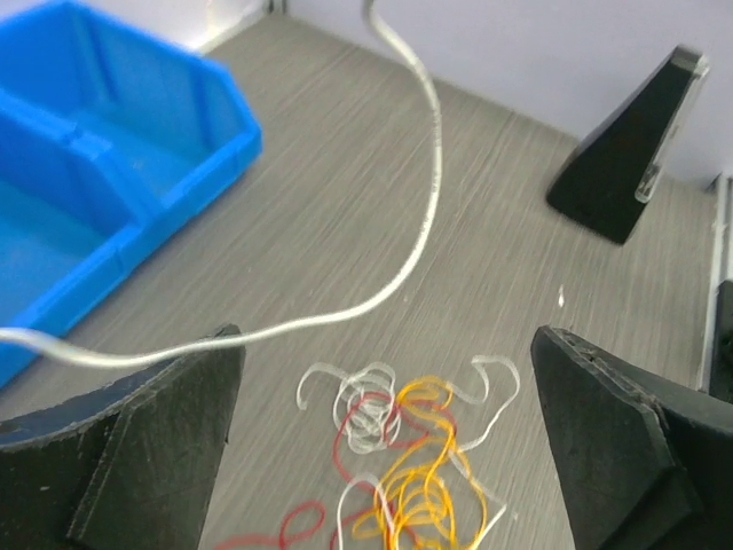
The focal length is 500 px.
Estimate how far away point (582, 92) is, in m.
0.69
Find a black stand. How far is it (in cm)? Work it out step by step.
Pixel: (603, 189)
Edge pixels: (583, 224), (680, 46)
Apparent size = sqrt((680 - 583)**2 + (224 - 46)**2) = 203 px
Physical size ~ 20.2 cm
Depth = focal length * physical size / apparent size = 500 * 20.2 / 203 = 49.8 cm
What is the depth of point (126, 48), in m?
0.50
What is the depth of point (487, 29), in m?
0.69
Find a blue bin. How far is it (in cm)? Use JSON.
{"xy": [49, 220], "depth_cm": 46.8}
